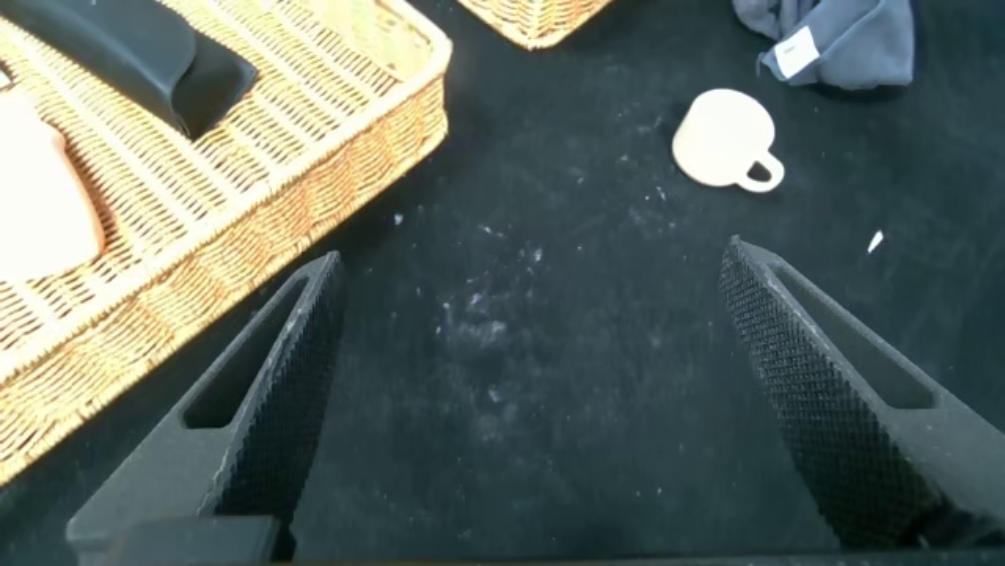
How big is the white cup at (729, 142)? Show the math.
Actual size ≈ 6.4 cm
Endpoints: (724, 186), (737, 91)
Size in pixels = √((737 - 724)² + (186 - 91)²) = 96 px
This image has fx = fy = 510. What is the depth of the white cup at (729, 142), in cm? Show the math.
Depth = focal length × actual size / size in pixels = 510 × 6.4 / 96 = 34.0 cm
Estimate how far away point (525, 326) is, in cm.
29.8
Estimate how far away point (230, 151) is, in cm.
32.5
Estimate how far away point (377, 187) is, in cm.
32.4
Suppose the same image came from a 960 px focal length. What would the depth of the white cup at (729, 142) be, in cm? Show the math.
Depth = focal length × actual size / size in pixels = 960 × 6.4 / 96 = 64.0 cm
